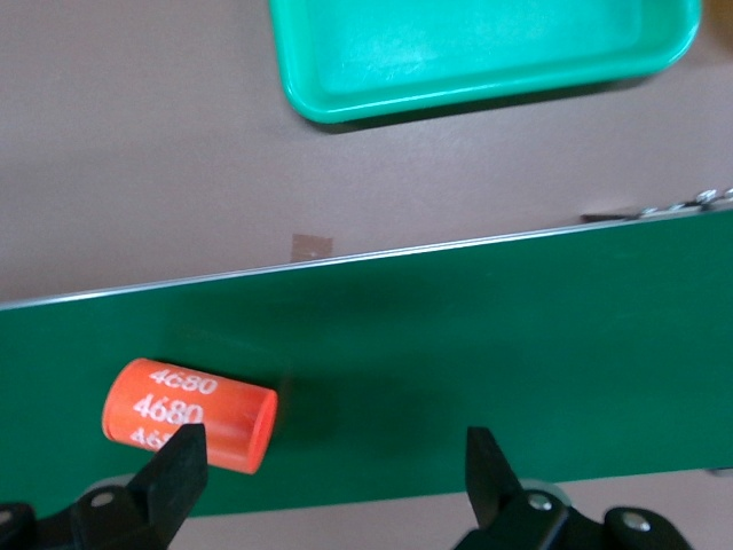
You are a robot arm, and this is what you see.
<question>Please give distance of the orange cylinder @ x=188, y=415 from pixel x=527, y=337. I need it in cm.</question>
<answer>~18.6 centimeters</answer>
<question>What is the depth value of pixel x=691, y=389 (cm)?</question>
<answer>~24.8 centimeters</answer>
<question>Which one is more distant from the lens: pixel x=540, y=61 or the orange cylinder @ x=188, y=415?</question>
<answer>Pixel x=540, y=61</answer>
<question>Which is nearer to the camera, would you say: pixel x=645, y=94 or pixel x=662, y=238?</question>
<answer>Pixel x=662, y=238</answer>
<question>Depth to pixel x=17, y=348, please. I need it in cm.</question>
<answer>~26.4 centimeters</answer>
